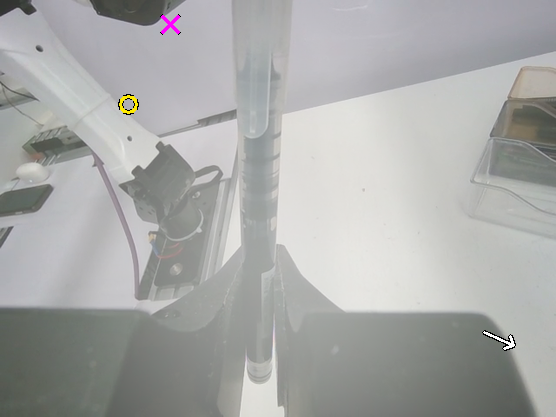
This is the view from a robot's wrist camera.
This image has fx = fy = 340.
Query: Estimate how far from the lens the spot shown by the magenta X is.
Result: Roughly 612 mm.
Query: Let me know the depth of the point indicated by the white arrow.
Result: 314 mm or so.
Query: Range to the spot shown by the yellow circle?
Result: Maybe 735 mm.
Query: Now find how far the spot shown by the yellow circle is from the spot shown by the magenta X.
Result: They're about 209 mm apart.
